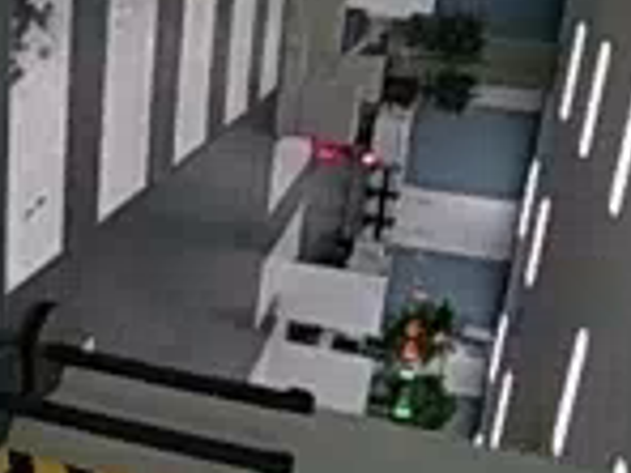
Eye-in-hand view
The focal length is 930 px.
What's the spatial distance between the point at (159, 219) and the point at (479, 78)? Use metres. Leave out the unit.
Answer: 11.032
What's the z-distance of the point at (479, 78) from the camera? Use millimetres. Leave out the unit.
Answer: 14514
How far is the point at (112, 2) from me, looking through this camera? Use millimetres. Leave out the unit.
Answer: 3080
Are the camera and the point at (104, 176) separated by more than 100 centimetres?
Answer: yes
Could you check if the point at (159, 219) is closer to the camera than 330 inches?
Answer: yes
